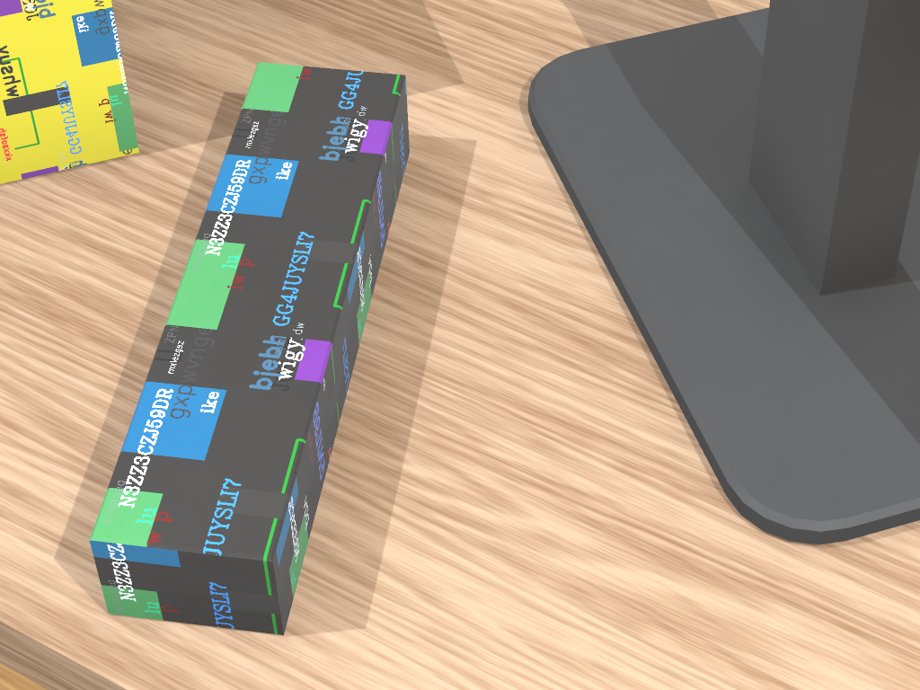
the box at 256,356 camera depth	56.3 centimeters
point 273,109 camera depth	63.5 centimeters
point 494,204 camera depth	65.4 centimeters
point 320,493 camera depth	57.2 centimeters
point 553,628 camera depth	54.0 centimeters
point 361,126 camera depth	62.8 centimeters
